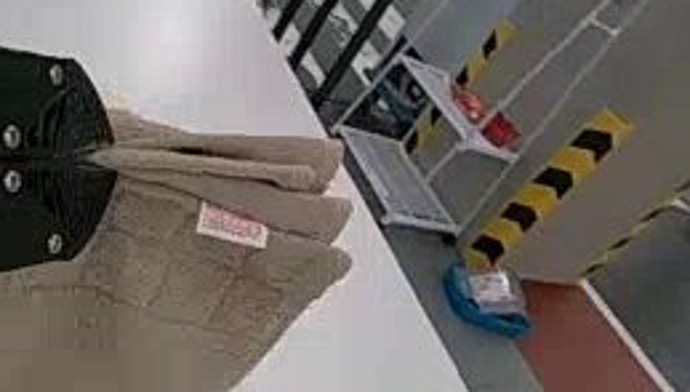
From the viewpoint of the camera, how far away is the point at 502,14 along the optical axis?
2.452 m

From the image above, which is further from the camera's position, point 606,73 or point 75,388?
point 606,73

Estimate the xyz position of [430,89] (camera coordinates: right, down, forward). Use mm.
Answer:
(316, -405, 2183)

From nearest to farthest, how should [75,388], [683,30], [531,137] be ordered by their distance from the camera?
1. [75,388]
2. [683,30]
3. [531,137]

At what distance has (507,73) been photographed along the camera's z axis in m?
2.399

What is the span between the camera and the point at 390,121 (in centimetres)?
299.6

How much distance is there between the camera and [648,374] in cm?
270.2

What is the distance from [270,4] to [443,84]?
162.1cm

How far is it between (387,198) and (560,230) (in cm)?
72.7

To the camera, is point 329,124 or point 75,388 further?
point 329,124

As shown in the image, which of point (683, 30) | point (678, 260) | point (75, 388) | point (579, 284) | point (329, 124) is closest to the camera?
point (75, 388)

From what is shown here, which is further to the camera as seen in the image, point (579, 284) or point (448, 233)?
point (579, 284)

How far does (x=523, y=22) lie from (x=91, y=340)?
239.6 cm

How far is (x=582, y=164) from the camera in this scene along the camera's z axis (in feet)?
6.976

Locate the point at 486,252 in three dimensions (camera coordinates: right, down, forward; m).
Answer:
(0.560, 0.219, 2.387)

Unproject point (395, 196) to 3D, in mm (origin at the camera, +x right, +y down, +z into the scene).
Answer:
(195, -5, 2323)

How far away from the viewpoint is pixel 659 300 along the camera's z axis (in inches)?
135.49

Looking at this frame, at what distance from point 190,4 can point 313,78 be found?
2233 millimetres

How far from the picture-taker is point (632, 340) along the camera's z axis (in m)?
2.846

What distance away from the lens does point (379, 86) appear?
2935mm

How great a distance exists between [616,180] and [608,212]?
212 millimetres

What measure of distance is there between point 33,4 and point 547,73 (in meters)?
2.031

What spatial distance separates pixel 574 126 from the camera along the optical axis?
2144 millimetres
